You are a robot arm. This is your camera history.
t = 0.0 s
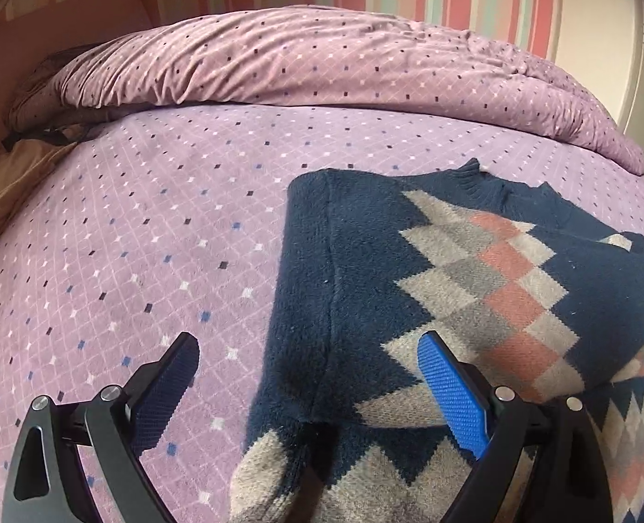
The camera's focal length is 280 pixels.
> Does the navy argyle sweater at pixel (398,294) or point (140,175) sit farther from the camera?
point (140,175)
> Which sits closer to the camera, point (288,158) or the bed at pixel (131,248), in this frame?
the bed at pixel (131,248)
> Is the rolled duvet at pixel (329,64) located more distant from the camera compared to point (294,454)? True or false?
true
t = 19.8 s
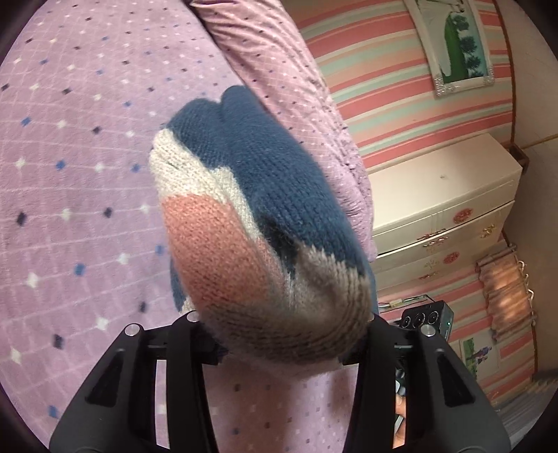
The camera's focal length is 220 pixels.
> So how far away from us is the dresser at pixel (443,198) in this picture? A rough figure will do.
125 centimetres
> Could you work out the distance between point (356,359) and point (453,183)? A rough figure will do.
182 centimetres
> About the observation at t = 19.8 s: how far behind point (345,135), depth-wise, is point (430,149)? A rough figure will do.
72 centimetres
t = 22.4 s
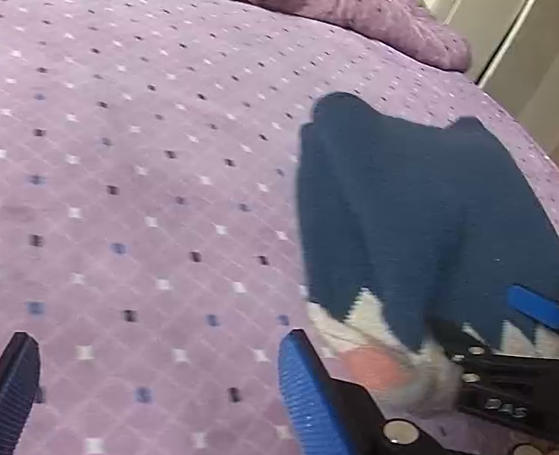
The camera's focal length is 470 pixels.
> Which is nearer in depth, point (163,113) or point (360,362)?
point (360,362)
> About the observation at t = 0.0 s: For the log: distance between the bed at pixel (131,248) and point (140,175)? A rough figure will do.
14 centimetres
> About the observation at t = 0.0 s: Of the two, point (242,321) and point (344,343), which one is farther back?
point (242,321)
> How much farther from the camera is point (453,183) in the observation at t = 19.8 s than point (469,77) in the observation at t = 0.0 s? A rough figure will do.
86 centimetres
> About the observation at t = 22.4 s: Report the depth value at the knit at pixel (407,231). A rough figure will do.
31 centimetres
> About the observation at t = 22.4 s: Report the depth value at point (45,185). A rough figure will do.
28 centimetres
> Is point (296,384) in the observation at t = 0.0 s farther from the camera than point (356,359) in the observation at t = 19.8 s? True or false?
true
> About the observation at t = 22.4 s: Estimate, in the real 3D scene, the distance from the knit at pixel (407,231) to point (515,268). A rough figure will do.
11 centimetres
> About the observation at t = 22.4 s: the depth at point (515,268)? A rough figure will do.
34 centimetres
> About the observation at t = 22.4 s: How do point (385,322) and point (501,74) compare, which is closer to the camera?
point (385,322)
